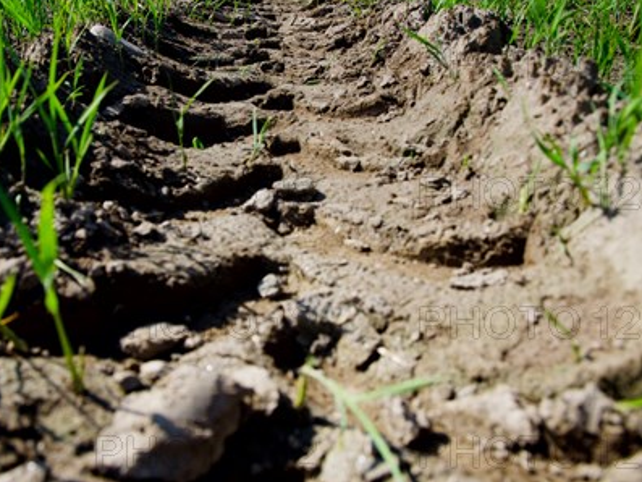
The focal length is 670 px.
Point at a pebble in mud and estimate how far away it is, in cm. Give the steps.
Location: (172, 427)
Endpoints: (96, 469), (243, 388)
Span in pixels = √((243 − 96)² + (469 − 388)²) = 168 px
Physical span ≈ 6.6 cm
Distance from the camera = focal length × physical span / span in pixels = 670 × 6.6 / 168 = 26.3 cm
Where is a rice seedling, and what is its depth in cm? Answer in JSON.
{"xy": [39, 256], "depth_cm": 28.2}
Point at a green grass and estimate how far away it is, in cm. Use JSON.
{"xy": [369, 424], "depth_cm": 25.5}
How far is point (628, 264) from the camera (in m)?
0.299
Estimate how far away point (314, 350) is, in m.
0.338
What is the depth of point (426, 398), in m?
0.300
